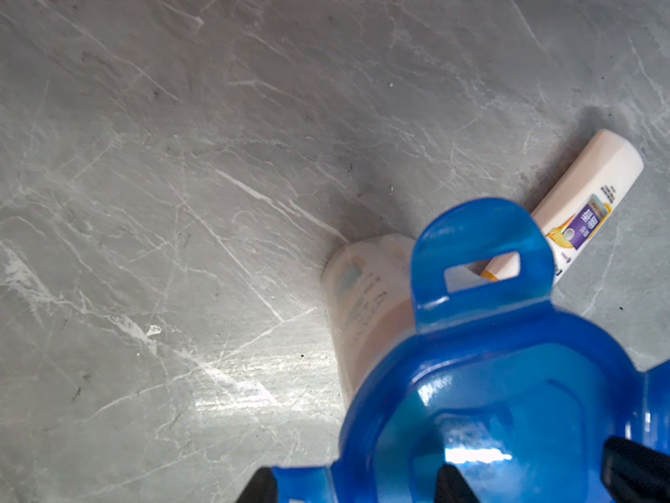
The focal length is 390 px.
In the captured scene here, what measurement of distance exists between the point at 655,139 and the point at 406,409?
26.4 centimetres

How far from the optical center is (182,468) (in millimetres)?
245

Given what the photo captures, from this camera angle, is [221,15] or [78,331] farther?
[78,331]

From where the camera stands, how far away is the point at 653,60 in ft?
0.763

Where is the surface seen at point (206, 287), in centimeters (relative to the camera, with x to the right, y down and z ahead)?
(-7.1, 1.9, 22.5)

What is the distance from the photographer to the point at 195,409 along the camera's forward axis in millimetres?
239

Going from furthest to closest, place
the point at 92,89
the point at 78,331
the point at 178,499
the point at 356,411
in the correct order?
the point at 178,499
the point at 78,331
the point at 92,89
the point at 356,411

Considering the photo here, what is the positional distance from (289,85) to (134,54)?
0.074m

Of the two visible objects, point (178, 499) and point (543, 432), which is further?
point (178, 499)

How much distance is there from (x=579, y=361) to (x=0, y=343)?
0.878ft

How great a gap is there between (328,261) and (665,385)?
0.164m

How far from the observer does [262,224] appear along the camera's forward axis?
0.730ft

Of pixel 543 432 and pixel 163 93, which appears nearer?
pixel 543 432

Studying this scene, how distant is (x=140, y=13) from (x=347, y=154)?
4.57 inches

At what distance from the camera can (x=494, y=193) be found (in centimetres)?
23.6

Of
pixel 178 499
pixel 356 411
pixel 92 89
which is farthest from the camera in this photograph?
pixel 178 499

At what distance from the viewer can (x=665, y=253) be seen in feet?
0.855

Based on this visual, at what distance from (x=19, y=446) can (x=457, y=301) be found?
0.872ft

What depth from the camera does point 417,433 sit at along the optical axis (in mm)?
91

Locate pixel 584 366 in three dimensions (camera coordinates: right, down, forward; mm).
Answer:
(62, 27, 93)

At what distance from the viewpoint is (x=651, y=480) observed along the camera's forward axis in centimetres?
8.3

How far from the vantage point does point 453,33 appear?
0.215m

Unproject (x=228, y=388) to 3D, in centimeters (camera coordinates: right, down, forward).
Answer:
(-6.3, 7.7, 23.9)
